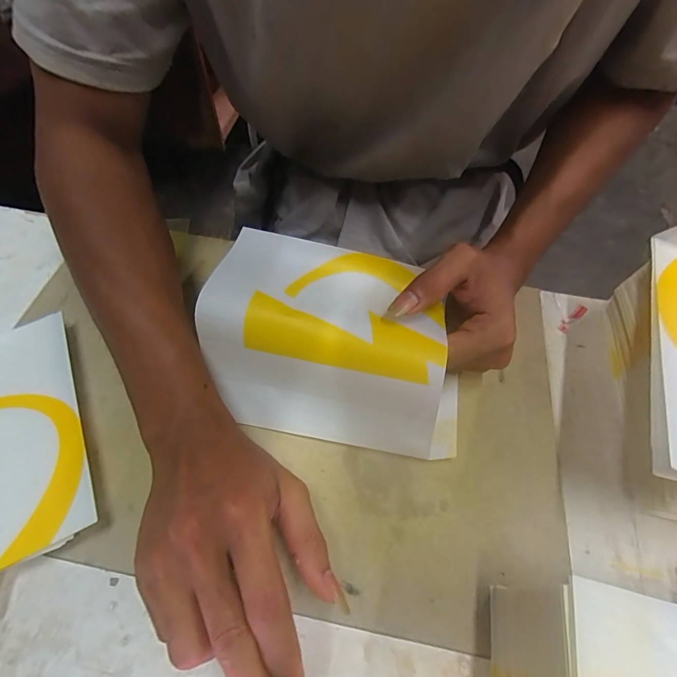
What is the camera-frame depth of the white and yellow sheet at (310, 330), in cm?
28.6
